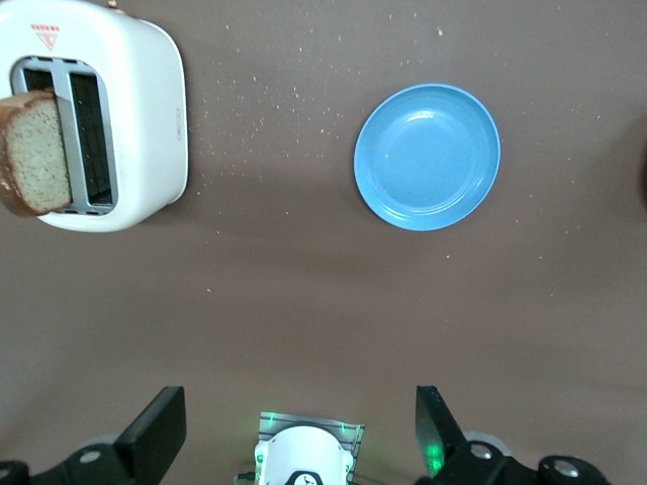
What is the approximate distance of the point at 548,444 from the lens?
756 millimetres

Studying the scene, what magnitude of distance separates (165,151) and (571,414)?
0.824 meters

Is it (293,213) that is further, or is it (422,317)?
(422,317)

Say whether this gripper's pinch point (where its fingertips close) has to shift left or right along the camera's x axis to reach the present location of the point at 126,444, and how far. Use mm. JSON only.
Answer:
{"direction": "left", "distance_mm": 48}

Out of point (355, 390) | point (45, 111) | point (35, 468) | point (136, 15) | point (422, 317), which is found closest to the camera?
point (45, 111)

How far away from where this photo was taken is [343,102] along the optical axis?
0.525 metres

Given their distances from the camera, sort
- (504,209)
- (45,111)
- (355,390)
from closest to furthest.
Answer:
(45,111)
(504,209)
(355,390)

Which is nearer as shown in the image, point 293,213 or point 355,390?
point 293,213

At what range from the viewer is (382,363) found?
0.683 meters

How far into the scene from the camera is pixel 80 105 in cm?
38.3

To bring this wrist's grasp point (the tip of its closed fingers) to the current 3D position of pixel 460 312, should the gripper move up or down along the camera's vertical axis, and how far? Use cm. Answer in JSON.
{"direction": "down", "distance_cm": 4.7}

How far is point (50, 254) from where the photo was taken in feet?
1.970

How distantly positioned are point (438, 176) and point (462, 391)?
1.323 ft

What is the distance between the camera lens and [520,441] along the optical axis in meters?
0.753

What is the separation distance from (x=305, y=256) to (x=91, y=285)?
0.347m

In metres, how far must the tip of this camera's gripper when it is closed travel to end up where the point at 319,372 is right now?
0.548

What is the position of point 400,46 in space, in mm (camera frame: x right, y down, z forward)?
(95, -258, 501)

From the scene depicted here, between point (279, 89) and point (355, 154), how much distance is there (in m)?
0.132

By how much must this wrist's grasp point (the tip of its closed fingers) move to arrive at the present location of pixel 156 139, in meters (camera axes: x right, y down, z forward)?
(-0.176, -0.179, 0.262)

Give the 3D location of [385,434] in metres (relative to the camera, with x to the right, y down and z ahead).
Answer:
(0.112, 0.360, 0.745)

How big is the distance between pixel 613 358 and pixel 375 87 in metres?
0.622

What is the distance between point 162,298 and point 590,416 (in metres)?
0.807

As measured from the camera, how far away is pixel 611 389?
2.326ft

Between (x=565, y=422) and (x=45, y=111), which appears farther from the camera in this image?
(x=565, y=422)

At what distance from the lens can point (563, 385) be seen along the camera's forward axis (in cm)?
70.5

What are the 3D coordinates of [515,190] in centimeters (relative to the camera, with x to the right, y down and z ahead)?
(27.6, -8.3, 57.2)

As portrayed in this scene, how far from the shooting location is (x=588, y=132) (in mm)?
543
